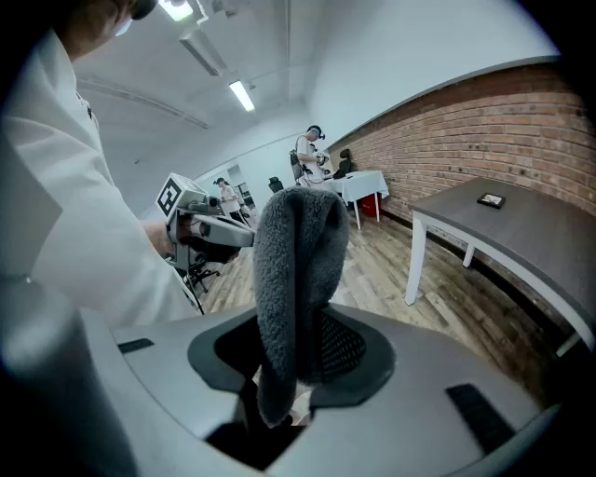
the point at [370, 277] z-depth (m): 1.24
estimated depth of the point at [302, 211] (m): 0.09
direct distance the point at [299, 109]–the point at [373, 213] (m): 3.51
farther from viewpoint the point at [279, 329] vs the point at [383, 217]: point at [383, 217]
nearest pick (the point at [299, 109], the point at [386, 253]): point at [386, 253]
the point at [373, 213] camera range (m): 2.17
